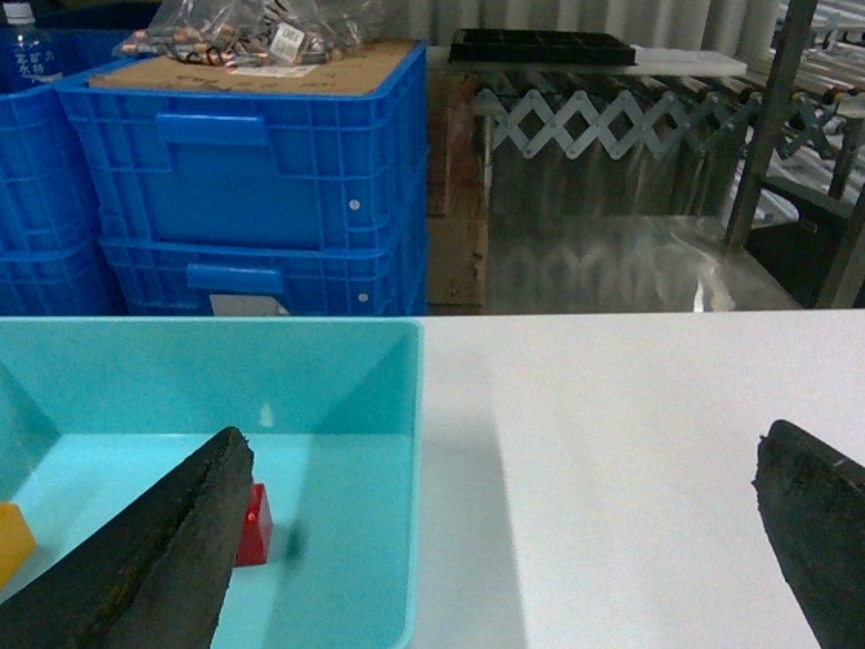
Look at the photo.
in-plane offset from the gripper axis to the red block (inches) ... left 4.8 and down 8.5
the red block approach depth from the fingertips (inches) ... 6.6
